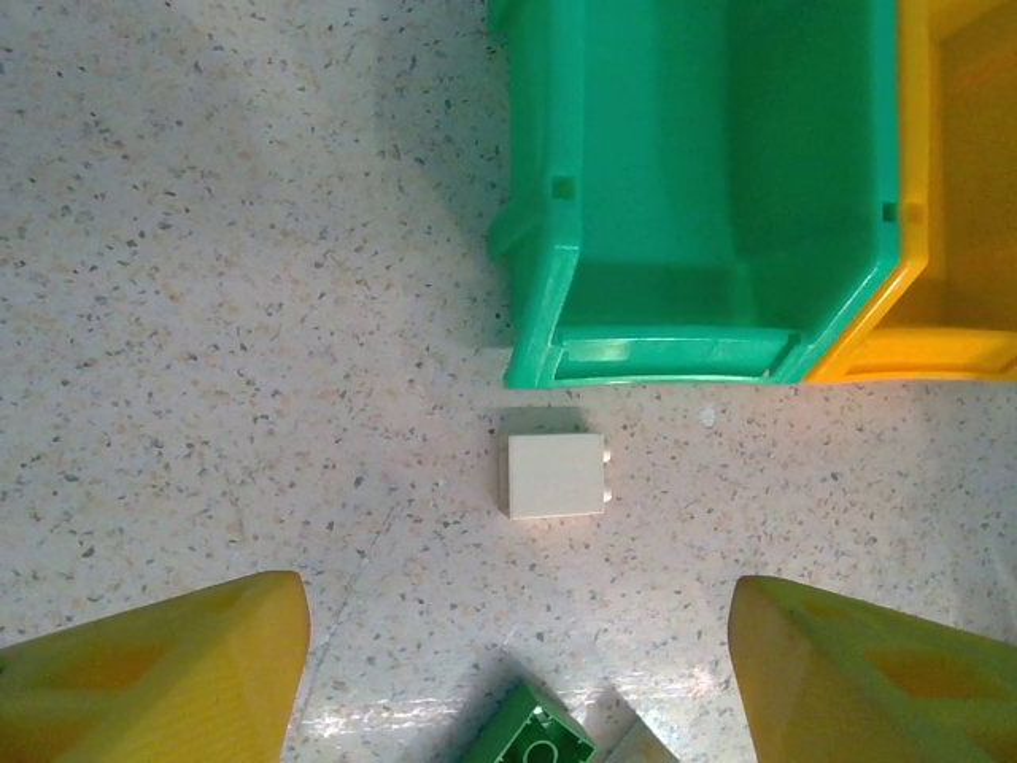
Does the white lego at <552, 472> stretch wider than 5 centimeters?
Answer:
no
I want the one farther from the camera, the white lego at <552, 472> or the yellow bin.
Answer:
the yellow bin
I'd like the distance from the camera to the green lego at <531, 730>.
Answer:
23.0 centimeters
